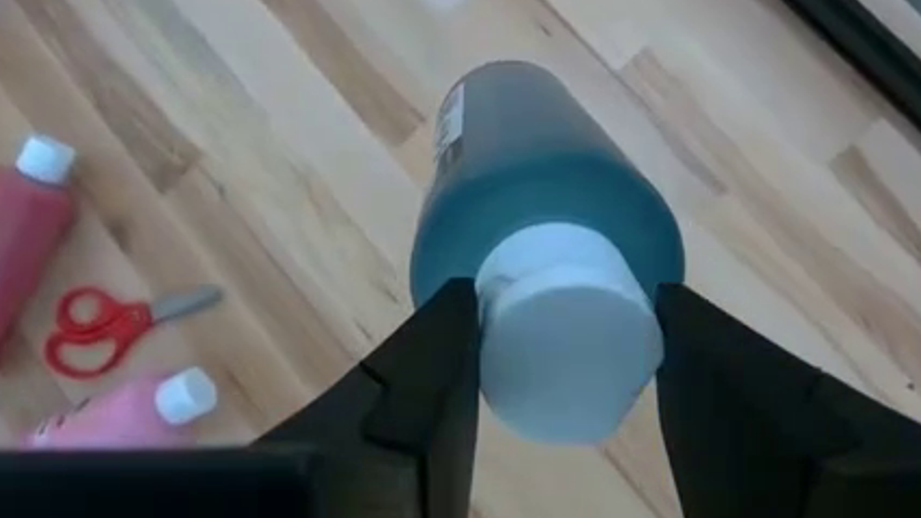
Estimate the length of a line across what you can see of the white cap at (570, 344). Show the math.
Physical size ~ 3.2 cm
Endpoints: (565, 223), (575, 444)
Size in the image = sqrt((575 - 565)**2 + (444 - 223)**2) = 221 px
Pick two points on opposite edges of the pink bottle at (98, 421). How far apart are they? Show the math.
Physical size ~ 10.3 cm
Endpoints: (35, 431), (215, 403)
Size in the image = sqrt((215 - 35)**2 + (431 - 403)**2) = 182 px
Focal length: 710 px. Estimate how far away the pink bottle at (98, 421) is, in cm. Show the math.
Distance from the camera = focal length * physical size / size in the image = 710 * 10.3 / 182 = 40.2 cm
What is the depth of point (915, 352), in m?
0.372
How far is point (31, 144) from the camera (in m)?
0.431
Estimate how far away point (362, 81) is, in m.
0.437
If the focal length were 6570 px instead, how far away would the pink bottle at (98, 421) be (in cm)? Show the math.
Distance from the camera = focal length * physical size / size in the image = 6570 * 10.3 / 182 = 371.8 cm
